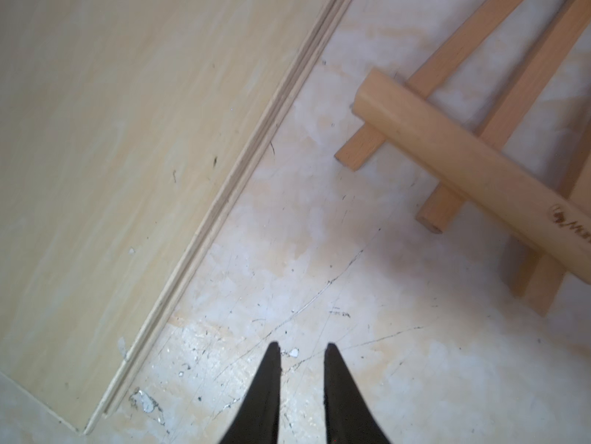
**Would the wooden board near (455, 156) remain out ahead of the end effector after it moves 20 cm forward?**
no

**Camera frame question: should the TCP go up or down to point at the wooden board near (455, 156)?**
up

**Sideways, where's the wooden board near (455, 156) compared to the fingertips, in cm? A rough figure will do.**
right: 10 cm

